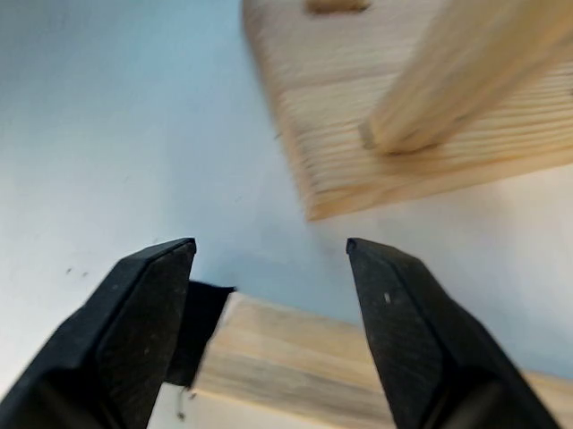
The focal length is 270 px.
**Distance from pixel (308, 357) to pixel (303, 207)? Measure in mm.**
approx. 67 mm

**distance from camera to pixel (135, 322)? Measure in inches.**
approx. 2.4 in

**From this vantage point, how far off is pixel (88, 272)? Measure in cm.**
approx. 11.3 cm

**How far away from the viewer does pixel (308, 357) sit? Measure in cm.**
approx. 9.7 cm

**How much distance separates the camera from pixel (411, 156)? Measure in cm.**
approx. 12.7 cm

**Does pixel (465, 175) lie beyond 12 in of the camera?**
no

